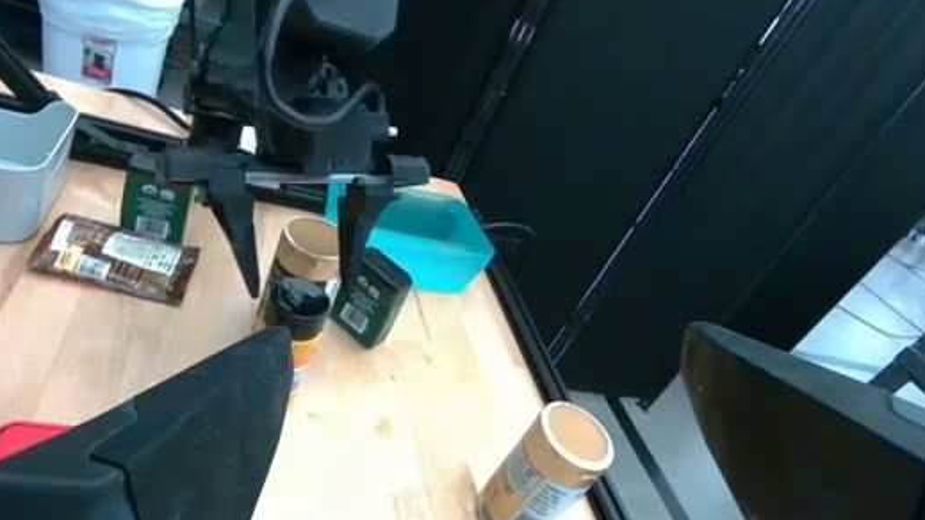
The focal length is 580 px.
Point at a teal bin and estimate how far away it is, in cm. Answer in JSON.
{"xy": [416, 246], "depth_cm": 63.3}
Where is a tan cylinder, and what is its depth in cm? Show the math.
Location: (555, 463)
Endpoints: (511, 452), (572, 501)
Span in the image = √((572 - 511)² + (501 - 452)²) = 78 px
Physical span ≈ 5.2 cm
Distance = focal length · physical span / span in the image = 580 · 5.2 / 78 = 38.7 cm
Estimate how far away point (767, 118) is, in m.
1.439
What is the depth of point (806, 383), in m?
0.080
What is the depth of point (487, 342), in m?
0.642
